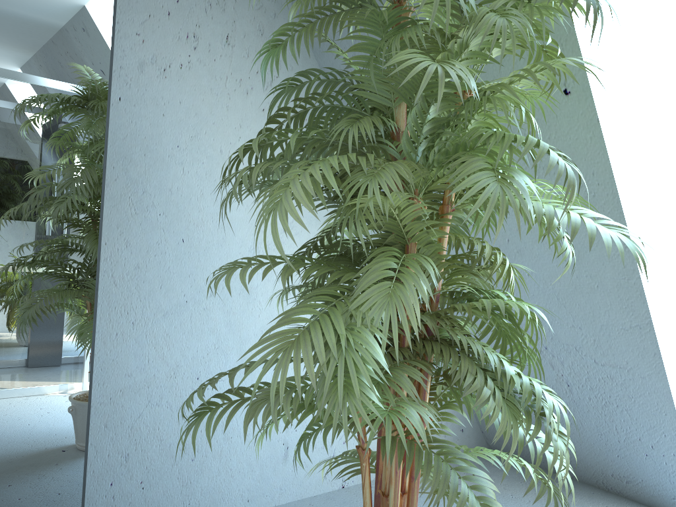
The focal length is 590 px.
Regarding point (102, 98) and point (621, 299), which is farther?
point (621, 299)

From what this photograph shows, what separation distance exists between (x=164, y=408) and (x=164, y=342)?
240 mm

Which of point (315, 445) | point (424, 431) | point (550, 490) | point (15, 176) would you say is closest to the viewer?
point (424, 431)

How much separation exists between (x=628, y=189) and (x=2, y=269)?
2.00 metres

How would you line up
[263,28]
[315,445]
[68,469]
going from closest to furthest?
[68,469], [263,28], [315,445]

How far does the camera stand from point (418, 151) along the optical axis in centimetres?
130

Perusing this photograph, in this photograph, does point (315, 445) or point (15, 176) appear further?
point (315, 445)

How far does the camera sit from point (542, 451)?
117cm

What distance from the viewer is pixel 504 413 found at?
1.16 metres

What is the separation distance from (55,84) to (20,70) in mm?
105

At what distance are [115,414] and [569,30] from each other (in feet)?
6.22

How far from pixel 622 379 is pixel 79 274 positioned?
2.08m

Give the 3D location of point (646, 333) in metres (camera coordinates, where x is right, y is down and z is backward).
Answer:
(1.13, 0.29, -2.14)

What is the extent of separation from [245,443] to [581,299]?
1432 mm

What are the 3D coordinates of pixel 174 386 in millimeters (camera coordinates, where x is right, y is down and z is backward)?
(-597, 486, -2139)

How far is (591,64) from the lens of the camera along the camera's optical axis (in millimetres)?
1091

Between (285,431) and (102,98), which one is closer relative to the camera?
(102,98)

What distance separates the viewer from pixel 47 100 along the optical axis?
1850 millimetres

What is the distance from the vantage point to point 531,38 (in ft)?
4.13

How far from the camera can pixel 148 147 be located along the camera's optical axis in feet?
6.70

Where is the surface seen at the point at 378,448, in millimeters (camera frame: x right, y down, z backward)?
(99, 473, -1421)

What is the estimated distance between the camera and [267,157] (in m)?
2.35

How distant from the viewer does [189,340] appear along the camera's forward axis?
2.17 m
